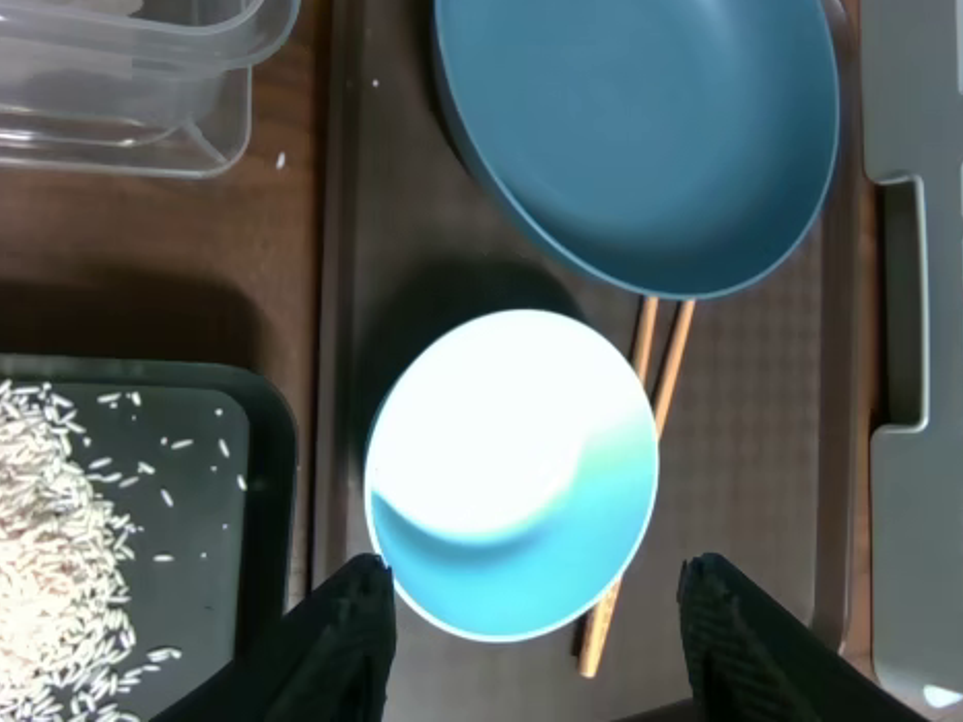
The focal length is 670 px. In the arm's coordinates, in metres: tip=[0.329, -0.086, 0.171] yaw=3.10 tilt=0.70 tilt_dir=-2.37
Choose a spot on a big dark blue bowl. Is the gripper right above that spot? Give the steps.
Big dark blue bowl: at (640, 91)
Going straight down, the gripper lands at: (295, 455)
Error right in the image ≈ 0.154 m
Error up in the image ≈ 0.166 m
Image right, in the arm's axes = (cos(yaw), sin(yaw)) = (cos(3.10), sin(3.10)) = (-0.999, 0.042)
Image up, in the arm's axes = (-sin(yaw), cos(yaw)) = (-0.042, -0.999)
Move = error right × image right + error up × image up = 0.154 × (-0.999, 0.042) + 0.166 × (-0.042, -0.999) = (-0.161, -0.159) m
New position = tip + move = (0.329, -0.086) + (-0.161, -0.159) = (0.168, -0.245) m
Distance to move = √((-0.161)² + (-0.159)²) = 0.226 m
Lined up (within 0.02 m)? 0.226 ≥ 0.02, so no
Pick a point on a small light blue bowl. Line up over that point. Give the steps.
Small light blue bowl: at (512, 444)
Going straight down, the gripper lands at: (295, 455)
Error right in the image ≈ 0.088 m
Error up in the image ≈ 0.000 m
Image right, in the arm's axes = (cos(yaw), sin(yaw)) = (cos(3.10), sin(3.10)) = (-0.999, 0.042)
Image up, in the arm's axes = (-sin(yaw), cos(yaw)) = (-0.042, -0.999)
Move = error right × image right + error up × image up = 0.088 × (-0.999, 0.042) + 0.000 × (-0.042, -0.999) = (-0.088, 0.004) m
New position = tip + move = (0.329, -0.086) + (-0.088, 0.004) = (0.241, -0.082) m
Distance to move = √((-0.088)² + 0.004²) = 0.088 m
Lined up before moving (within 0.02 m)? 0.088 ≥ 0.02, so no
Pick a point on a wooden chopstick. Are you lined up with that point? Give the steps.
Wooden chopstick: at (648, 316)
Going straight down, the gripper lands at: (295, 455)
Error right in the image ≈ 0.161 m
Error up in the image ≈ 0.058 m
Image right, in the arm's axes = (cos(yaw), sin(yaw)) = (cos(3.10), sin(3.10)) = (-0.999, 0.042)
Image up, in the arm's axes = (-sin(yaw), cos(yaw)) = (-0.042, -0.999)
Move = error right × image right + error up × image up = 0.161 × (-0.999, 0.042) + 0.058 × (-0.042, -0.999) = (-0.163, -0.051) m
New position = tip + move = (0.329, -0.086) + (-0.163, -0.051) = (0.166, -0.137) m
Distance to move = √((-0.163)² + (-0.051)²) = 0.171 m
Lined up (within 0.02 m)? 0.171 ≥ 0.02, so no
